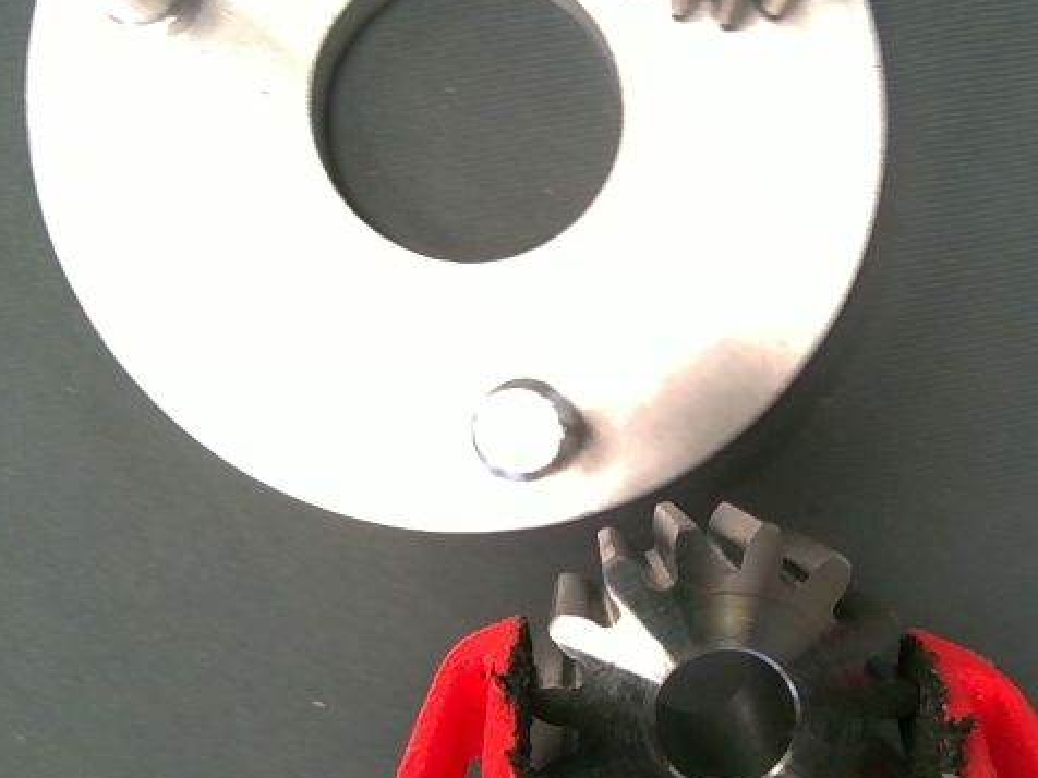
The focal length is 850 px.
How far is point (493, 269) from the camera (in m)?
0.135
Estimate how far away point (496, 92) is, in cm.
14.1
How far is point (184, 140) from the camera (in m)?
0.131
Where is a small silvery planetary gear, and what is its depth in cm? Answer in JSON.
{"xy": [718, 637], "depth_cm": 8.5}
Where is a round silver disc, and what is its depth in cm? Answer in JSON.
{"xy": [330, 356], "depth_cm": 13.3}
